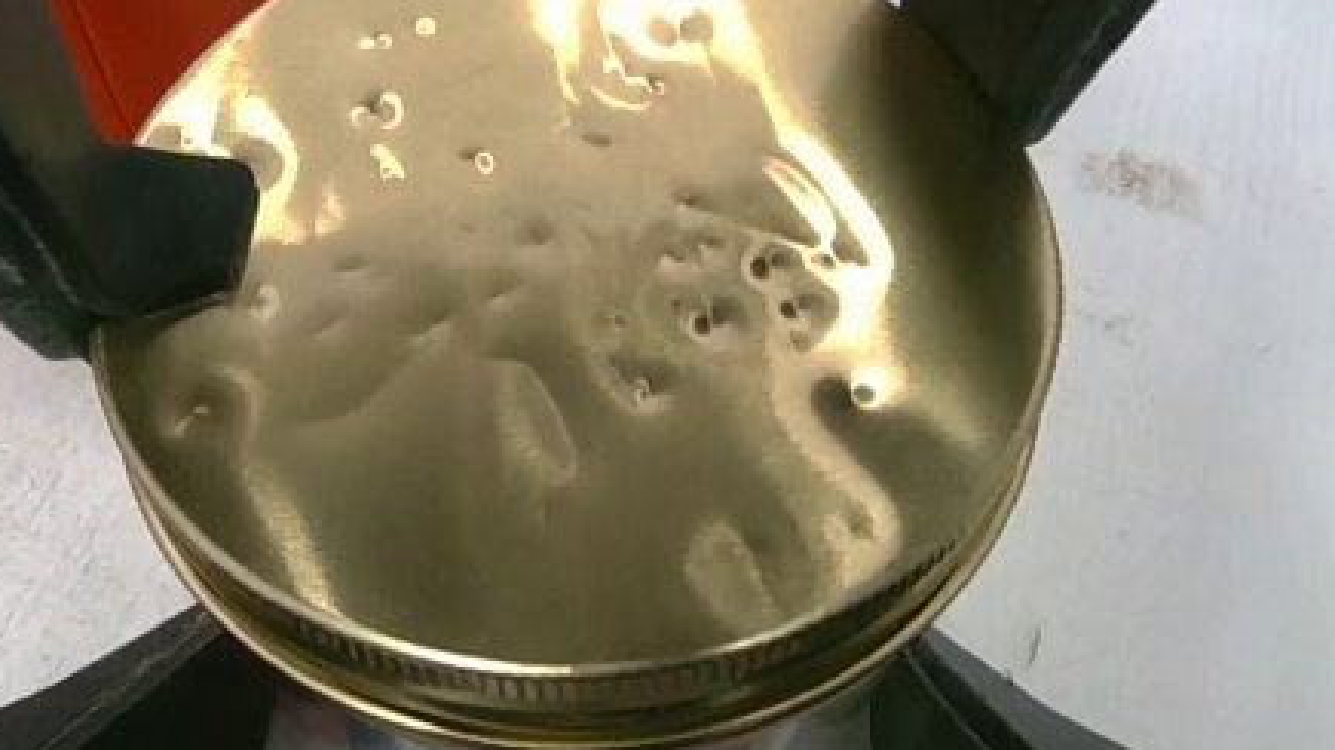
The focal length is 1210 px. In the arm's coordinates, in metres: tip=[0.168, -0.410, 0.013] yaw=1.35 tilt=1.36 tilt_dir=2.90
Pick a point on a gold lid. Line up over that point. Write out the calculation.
Gold lid: at (620, 375)
Going straight down, the gripper lands at: (569, 617)
Gap right in the image ≈ 0.003 m
Gap up in the image ≈ -0.004 m
Image right, in the arm's axes = (cos(yaw), sin(yaw)) = (cos(1.35), sin(1.35)) = (0.219, 0.976)
Image up, in the arm's axes = (-sin(yaw), cos(yaw)) = (-0.976, 0.219)
Move = gap right * image right + gap up * image up = 0.003 * (0.219, 0.976) + (-0.004) * (-0.976, 0.219) = (0.005, 0.002) m
Target = tip + move = (0.168, -0.410) + (0.005, 0.002) = (0.173, -0.408) m
Distance to move = sqrt(0.005^2 + 0.002^2) = 0.005 m
Lined up already (within 0.02 m)? 0.005 < 0.02, so yes
